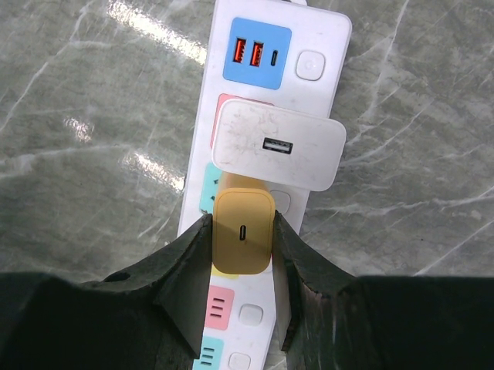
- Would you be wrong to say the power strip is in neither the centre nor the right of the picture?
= yes
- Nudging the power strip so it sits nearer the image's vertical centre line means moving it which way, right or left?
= left
